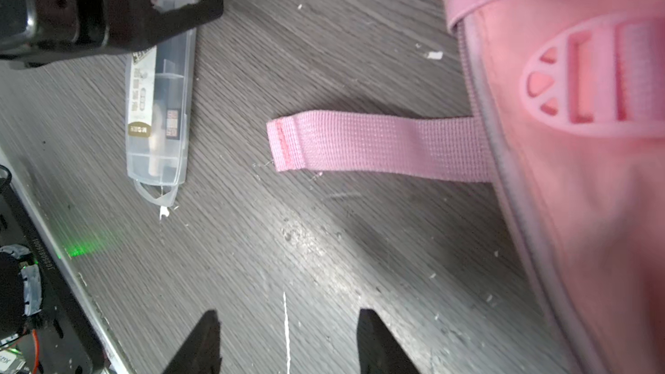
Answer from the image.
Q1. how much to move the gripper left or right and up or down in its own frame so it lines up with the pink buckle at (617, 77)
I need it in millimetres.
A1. 90 millimetres to the right, then 67 millimetres up.

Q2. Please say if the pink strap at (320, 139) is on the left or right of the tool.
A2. Right.

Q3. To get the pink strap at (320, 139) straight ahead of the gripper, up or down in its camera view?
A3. Up.

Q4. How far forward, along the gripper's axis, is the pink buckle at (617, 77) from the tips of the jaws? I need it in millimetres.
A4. 20 millimetres.

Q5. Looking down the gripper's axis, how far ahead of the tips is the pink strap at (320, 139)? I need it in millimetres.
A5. 64 millimetres.

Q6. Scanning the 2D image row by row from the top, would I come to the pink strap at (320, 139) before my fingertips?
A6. Yes.

